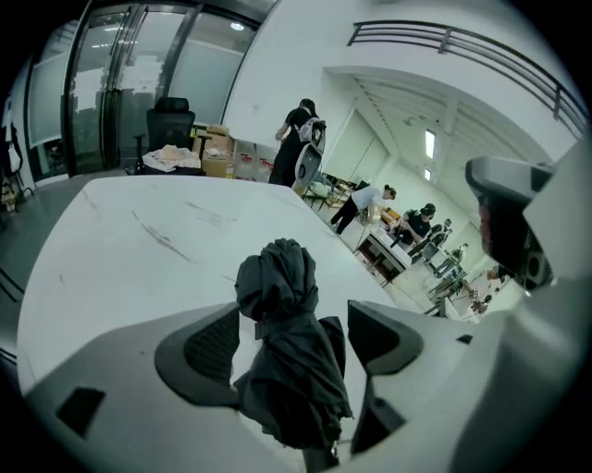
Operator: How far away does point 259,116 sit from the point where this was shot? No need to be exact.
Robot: 167 centimeters
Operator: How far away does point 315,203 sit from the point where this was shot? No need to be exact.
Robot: 330 centimeters
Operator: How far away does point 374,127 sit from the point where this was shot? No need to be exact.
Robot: 309 centimeters
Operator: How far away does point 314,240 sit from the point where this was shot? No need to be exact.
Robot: 35 centimeters
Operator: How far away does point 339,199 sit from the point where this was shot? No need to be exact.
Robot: 395 centimeters
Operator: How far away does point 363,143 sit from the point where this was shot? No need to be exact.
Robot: 338 centimeters
